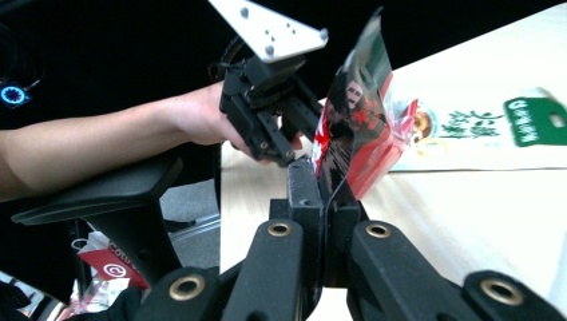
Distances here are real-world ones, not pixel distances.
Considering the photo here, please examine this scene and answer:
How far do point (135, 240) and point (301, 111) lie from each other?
30.8 cm

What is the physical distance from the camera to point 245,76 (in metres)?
0.246

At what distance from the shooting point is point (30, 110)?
1.027 meters

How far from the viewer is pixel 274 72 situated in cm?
23.3

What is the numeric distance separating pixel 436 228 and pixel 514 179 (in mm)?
81

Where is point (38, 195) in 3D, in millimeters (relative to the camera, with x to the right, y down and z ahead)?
(-318, 46, 374)

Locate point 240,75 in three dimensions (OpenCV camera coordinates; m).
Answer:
(-0.037, -0.073, 0.248)

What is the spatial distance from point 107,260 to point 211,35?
2.773ft

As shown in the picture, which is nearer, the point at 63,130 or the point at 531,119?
the point at 531,119

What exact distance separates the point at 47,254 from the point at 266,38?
1203 millimetres

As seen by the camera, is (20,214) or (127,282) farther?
(127,282)

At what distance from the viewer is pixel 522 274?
0.619 feet

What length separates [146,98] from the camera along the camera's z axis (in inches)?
41.16

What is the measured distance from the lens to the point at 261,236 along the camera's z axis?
0.068 meters

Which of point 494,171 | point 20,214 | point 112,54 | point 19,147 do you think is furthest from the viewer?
point 112,54

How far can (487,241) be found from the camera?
0.698ft

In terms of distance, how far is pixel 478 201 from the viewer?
0.241 m

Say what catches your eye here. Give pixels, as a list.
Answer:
- red snack bag (357, 126)
